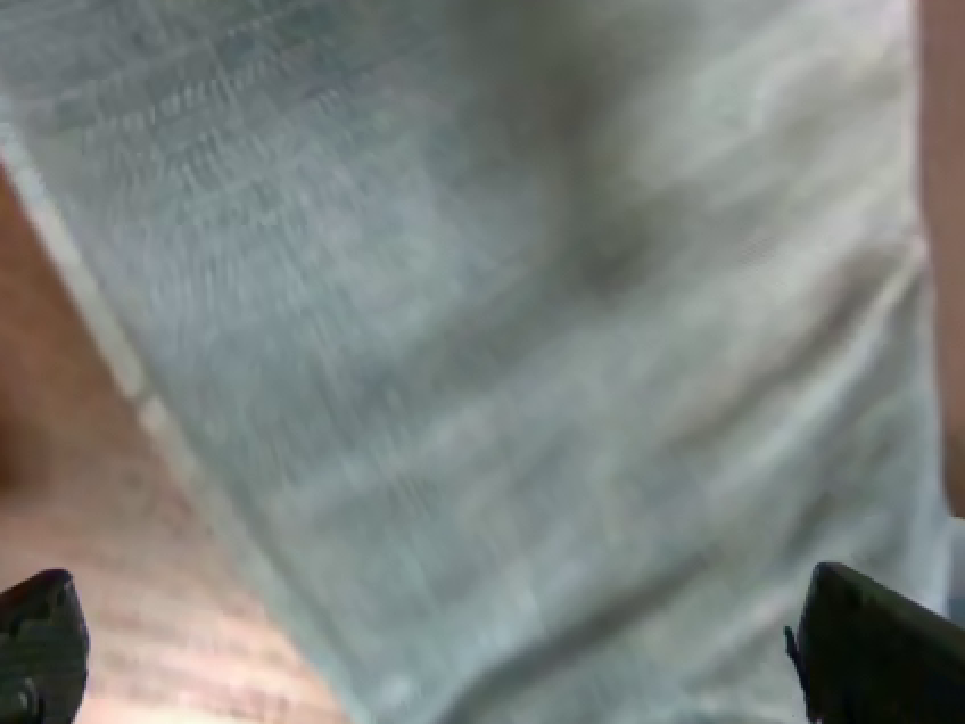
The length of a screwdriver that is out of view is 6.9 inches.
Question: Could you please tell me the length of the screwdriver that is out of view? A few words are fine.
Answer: 6.9 inches

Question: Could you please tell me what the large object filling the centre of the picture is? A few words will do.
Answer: A greyish piece of cloth

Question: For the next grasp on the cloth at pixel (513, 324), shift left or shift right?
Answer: right

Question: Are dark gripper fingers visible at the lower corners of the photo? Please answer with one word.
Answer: Yes

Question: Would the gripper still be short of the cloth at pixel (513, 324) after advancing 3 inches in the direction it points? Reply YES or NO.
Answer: NO

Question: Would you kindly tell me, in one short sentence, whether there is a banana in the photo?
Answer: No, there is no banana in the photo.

